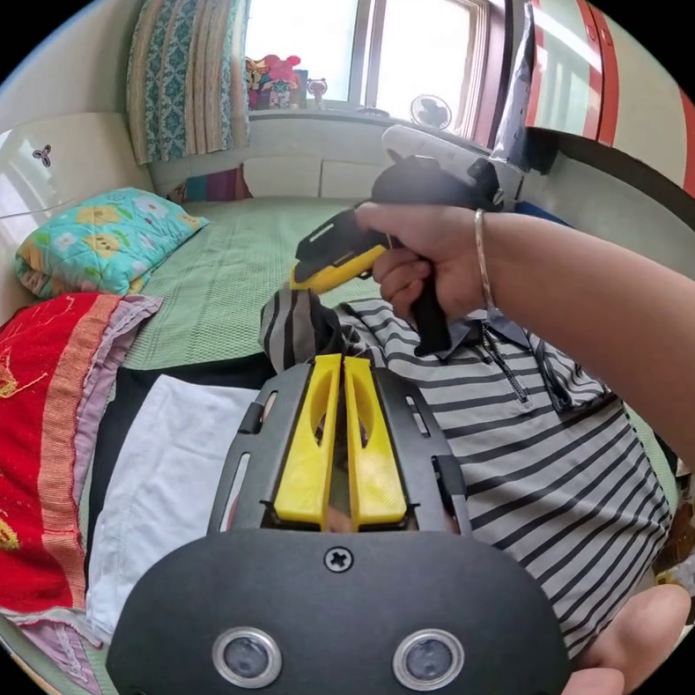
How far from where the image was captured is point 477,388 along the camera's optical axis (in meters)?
0.336

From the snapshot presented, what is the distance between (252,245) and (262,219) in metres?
0.272

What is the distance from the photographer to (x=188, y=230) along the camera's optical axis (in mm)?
685

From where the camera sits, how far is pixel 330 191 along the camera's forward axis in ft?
4.083

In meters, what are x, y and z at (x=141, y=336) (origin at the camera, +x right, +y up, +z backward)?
(-0.381, 0.031, -0.366)

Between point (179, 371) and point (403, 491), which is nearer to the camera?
point (403, 491)

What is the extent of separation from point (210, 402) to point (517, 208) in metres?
2.089

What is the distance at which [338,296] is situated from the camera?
19.05 inches

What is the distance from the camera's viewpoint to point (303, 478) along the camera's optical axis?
0.221 feet

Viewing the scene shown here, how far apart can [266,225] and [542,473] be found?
3.240 feet

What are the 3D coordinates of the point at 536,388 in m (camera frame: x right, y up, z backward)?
(0.330, -0.062, -0.355)

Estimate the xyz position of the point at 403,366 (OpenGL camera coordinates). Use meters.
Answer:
(0.077, -0.025, -0.333)

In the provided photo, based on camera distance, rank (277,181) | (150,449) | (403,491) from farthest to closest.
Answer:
(277,181), (150,449), (403,491)

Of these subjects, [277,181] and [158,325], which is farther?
[277,181]

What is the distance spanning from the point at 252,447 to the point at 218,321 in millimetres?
398

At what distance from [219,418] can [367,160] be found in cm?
146.4

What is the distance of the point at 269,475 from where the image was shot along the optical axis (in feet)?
0.218

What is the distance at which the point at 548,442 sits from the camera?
0.284m

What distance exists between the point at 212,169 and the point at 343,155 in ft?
2.272

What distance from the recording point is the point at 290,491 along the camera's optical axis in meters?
0.063

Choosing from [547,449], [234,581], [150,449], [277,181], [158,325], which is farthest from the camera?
[277,181]

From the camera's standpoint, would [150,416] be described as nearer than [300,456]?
No

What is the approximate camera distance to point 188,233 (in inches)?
27.10
